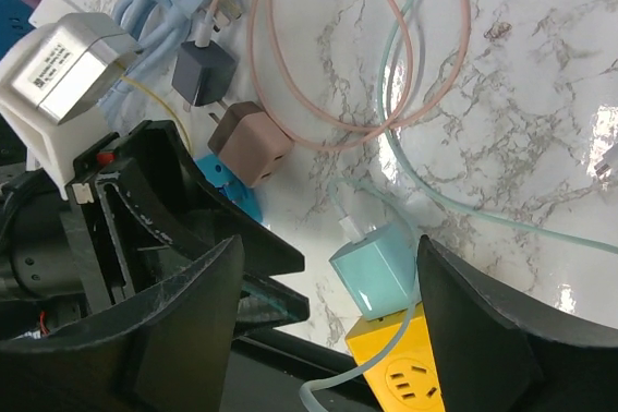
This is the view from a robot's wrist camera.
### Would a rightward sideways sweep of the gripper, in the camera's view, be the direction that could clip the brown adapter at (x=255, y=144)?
no

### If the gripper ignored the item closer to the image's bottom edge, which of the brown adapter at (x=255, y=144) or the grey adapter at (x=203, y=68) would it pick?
the grey adapter

